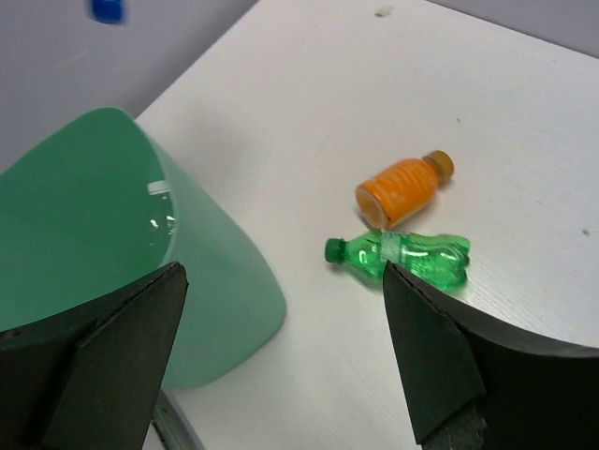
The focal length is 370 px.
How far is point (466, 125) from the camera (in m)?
0.490
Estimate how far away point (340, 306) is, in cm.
45.0
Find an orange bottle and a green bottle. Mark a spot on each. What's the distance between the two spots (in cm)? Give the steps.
Orange bottle: pixel (402, 189), depth ≈ 41.4 cm
Green bottle: pixel (435, 258), depth ≈ 38.9 cm
Offset across the image ≈ 8.0 cm
Depth offset = 41.4 − 38.9 = 2.5 cm
Straight-line distance = √(offset across the image² + depth offset²) = √(8.0² + 2.5²) = 8.4 cm
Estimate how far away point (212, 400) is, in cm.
45.3
